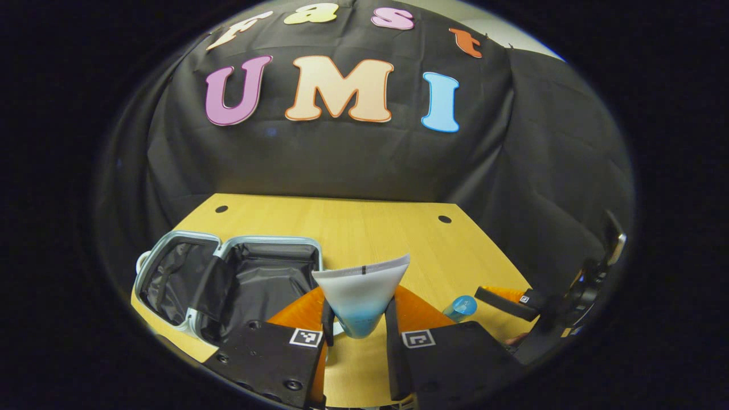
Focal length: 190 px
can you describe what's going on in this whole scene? a gripper with orange and black fingers is holding a white and blue tube-like item above a light wooden table. an open suitcase with a dark lining sits on the left, and a small blue object and another gripper are on the right. behind the table is a black cloth backdrop with colorful letters on it.
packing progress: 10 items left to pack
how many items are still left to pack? 10 items
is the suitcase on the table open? yes, it's open
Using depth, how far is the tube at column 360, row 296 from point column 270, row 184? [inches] 26.2 in
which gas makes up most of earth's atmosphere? nitrogen
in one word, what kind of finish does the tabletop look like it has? wood
